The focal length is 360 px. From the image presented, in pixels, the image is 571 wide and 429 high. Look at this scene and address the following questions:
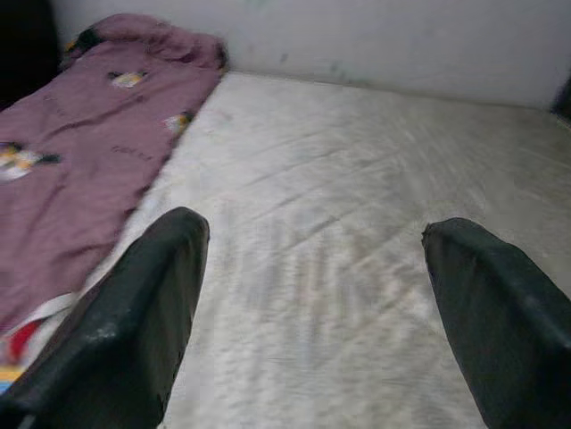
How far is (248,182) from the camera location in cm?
77.2

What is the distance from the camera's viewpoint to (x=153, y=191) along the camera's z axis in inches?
28.08

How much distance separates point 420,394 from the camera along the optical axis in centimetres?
45.1

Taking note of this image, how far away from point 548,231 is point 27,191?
1.023 metres

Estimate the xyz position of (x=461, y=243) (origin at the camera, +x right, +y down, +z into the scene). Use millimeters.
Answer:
(41, 8, 84)

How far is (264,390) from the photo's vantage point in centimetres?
43.6

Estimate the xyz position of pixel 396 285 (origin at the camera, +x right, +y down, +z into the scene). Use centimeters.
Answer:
(18.2, 12.3, 59.0)

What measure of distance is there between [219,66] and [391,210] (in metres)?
0.806

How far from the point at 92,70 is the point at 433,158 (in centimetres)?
101.7

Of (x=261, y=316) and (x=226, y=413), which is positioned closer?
(x=226, y=413)

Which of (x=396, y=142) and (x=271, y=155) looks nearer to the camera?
(x=271, y=155)

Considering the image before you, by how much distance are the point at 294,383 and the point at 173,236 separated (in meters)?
0.422

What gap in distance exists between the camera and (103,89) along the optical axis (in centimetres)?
99.0

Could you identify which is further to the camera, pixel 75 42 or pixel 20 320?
pixel 75 42

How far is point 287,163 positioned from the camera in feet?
2.797

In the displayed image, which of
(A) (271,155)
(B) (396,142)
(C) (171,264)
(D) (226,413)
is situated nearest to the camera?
(C) (171,264)

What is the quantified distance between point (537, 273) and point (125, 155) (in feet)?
2.661

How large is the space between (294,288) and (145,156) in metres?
0.447

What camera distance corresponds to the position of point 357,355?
48.4 centimetres

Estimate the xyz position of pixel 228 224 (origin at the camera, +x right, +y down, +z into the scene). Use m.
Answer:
(-0.101, 0.027, 0.660)

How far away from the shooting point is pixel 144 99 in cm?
96.8

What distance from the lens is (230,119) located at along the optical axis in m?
1.000

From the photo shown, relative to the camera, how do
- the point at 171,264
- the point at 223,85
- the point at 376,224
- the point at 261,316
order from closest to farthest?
the point at 171,264
the point at 261,316
the point at 376,224
the point at 223,85
